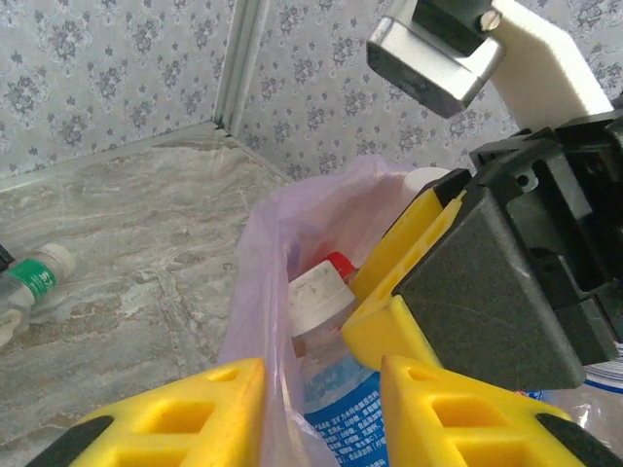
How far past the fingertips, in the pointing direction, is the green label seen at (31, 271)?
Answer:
0.25 m.
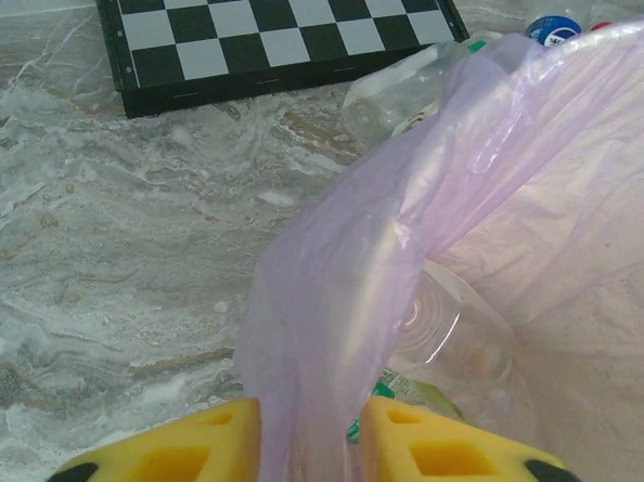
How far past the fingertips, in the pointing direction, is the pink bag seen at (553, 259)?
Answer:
0.13 m.
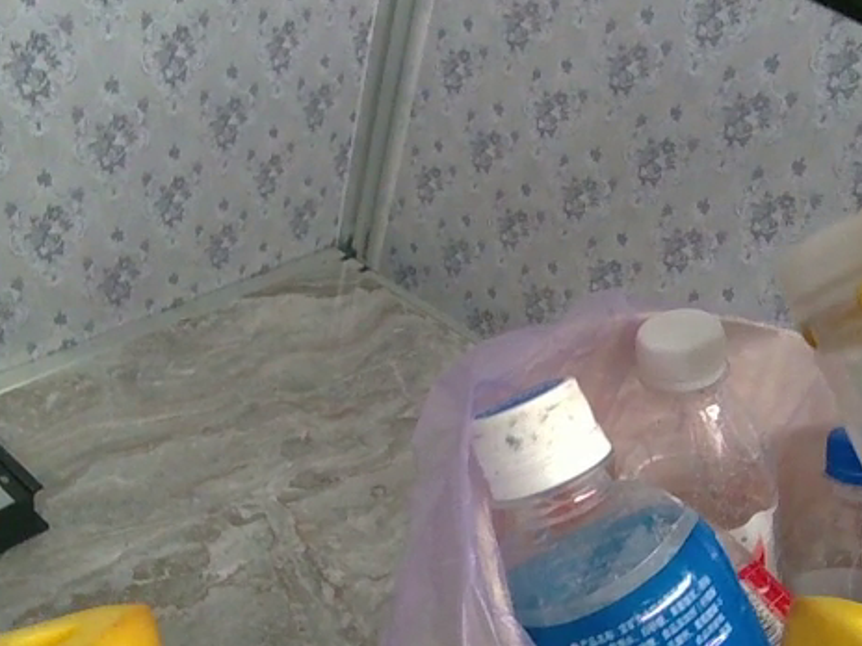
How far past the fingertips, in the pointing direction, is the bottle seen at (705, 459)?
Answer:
0.16 m.
